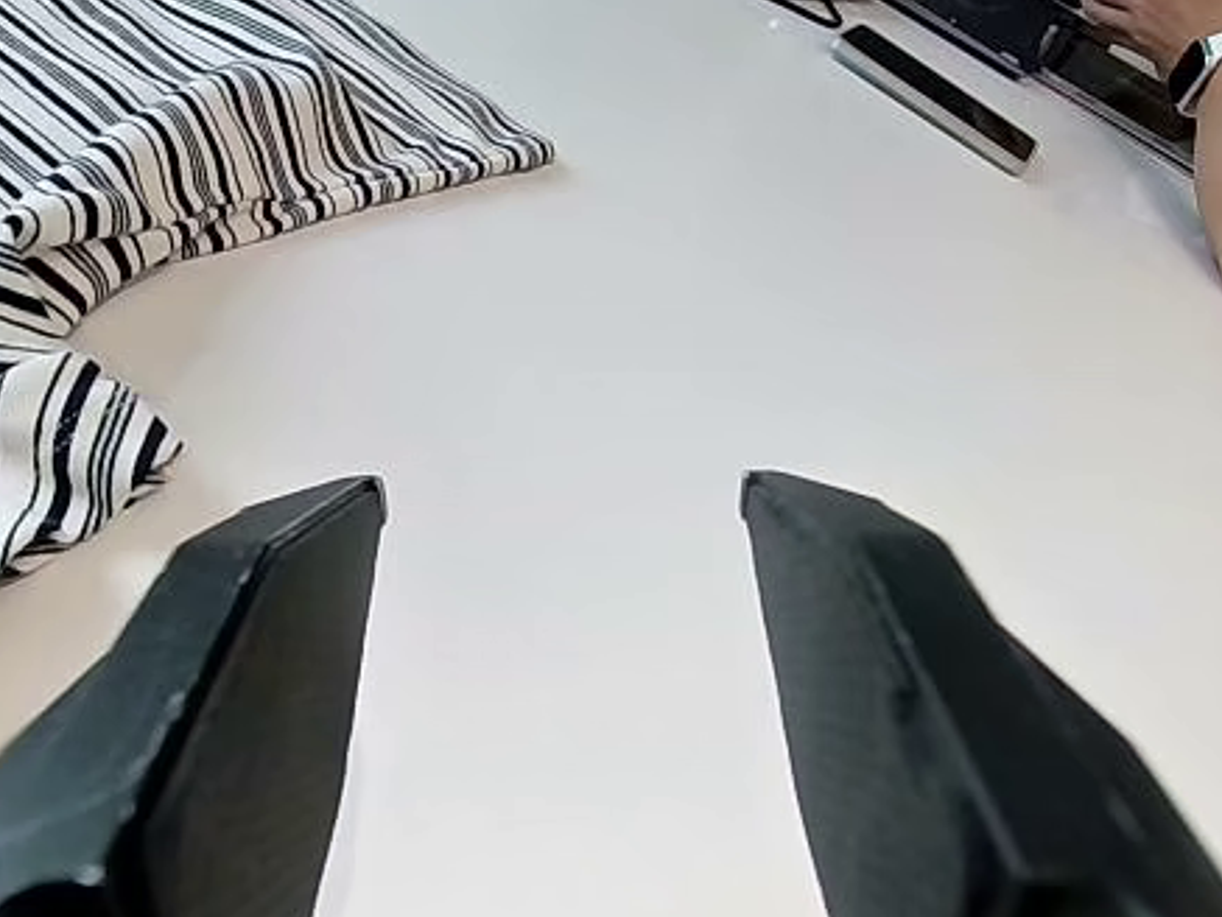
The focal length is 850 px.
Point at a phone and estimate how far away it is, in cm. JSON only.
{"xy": [887, 65], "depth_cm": 56.2}
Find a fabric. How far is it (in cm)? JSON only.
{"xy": [4, 74], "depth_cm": 26.0}
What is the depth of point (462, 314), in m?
0.277
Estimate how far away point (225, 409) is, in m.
0.221
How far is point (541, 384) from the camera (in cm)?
27.1
